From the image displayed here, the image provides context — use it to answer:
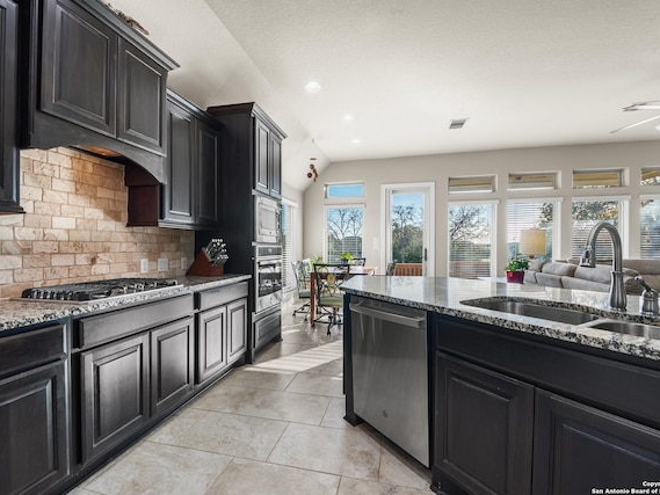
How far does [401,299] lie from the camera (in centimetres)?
179

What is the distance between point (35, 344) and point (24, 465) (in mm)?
482

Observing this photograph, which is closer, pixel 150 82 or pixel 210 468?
pixel 210 468

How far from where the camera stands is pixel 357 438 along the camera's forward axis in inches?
82.1

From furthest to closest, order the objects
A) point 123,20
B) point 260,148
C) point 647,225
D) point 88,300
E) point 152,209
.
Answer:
point 647,225
point 260,148
point 152,209
point 123,20
point 88,300

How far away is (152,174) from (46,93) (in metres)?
0.80

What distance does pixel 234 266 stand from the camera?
3369mm

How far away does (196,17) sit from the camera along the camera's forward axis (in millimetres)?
2492

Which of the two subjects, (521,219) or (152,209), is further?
(521,219)

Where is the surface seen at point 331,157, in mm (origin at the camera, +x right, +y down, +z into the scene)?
(15, -1795, 6706)

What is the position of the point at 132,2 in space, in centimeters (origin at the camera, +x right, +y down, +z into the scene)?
(-130, -161, 218)

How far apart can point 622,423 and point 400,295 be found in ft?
3.43

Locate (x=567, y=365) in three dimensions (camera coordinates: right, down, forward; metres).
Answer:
(0.77, 0.39, 1.13)

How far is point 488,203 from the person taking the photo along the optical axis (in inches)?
257

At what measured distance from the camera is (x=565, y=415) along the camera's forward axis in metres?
1.13

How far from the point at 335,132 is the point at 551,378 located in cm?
477

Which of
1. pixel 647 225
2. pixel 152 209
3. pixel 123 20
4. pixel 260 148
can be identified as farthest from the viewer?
pixel 647 225

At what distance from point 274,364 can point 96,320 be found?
1966mm

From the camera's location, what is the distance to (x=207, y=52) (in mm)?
2862

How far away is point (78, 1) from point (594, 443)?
283 cm

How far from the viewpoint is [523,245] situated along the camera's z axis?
222 inches

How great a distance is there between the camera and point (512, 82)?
379cm

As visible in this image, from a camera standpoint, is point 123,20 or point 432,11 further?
point 432,11
